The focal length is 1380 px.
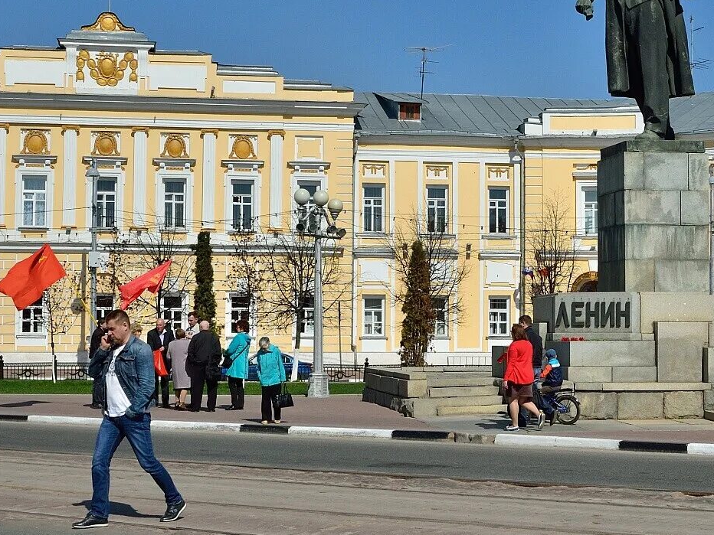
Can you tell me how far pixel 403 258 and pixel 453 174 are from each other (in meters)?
5.32

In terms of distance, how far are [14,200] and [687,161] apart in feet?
141

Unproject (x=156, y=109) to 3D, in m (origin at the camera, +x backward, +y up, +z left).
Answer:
(-60.28, 6.90, 8.71)

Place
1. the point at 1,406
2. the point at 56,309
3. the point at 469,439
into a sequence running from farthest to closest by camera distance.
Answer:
1. the point at 56,309
2. the point at 1,406
3. the point at 469,439

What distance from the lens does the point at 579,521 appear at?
1137 centimetres

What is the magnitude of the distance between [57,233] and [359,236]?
1328 centimetres

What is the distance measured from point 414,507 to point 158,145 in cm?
4971

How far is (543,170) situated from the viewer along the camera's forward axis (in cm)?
6367

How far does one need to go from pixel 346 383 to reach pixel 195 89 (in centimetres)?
2197

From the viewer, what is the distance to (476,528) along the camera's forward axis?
1101cm

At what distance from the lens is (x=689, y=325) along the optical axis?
21490 millimetres

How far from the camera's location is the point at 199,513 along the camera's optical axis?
467 inches

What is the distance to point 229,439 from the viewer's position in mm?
20583

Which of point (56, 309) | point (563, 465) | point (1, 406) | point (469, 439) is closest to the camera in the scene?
point (563, 465)

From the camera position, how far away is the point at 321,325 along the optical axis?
1251 inches

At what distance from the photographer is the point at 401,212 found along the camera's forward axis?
6340cm

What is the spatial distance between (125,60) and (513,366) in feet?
141

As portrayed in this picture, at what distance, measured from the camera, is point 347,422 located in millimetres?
23312

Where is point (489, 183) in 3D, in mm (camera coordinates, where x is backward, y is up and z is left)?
(-64140, 3926, -6157)

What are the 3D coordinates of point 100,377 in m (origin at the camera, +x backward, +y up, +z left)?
(-12.09, -0.96, 2.22)

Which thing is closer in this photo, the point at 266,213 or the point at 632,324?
the point at 632,324

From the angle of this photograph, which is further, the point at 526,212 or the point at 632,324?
the point at 526,212

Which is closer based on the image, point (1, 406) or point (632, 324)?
point (632, 324)
